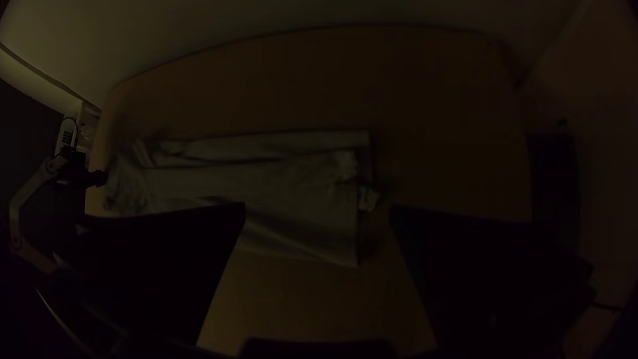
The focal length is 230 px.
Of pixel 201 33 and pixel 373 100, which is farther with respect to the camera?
pixel 201 33

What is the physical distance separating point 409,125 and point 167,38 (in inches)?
22.83

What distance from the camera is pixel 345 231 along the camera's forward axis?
1.001 ft

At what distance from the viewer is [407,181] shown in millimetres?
308

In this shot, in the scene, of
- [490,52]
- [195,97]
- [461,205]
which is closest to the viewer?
[461,205]

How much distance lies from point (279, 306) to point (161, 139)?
410 millimetres

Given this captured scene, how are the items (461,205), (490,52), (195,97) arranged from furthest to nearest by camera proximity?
(195,97)
(490,52)
(461,205)

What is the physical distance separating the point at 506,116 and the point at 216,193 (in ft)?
1.710

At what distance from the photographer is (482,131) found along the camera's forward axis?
299 millimetres

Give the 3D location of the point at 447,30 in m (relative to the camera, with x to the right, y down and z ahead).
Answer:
(0.261, -0.243, 0.358)

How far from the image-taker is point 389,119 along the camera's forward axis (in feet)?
1.103

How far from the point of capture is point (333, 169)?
1.083 ft

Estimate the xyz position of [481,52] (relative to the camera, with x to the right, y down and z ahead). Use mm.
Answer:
(321, -194, 332)

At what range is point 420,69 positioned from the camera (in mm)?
347

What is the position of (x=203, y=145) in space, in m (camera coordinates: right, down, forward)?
(-0.207, -0.011, 0.380)

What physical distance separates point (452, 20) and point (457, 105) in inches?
8.27

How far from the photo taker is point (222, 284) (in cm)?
31.8

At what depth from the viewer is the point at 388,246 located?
11.39 inches

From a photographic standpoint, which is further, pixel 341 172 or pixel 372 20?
pixel 372 20

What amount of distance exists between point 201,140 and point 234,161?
0.294ft

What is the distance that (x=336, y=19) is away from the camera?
1.340 feet

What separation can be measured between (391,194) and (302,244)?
145mm
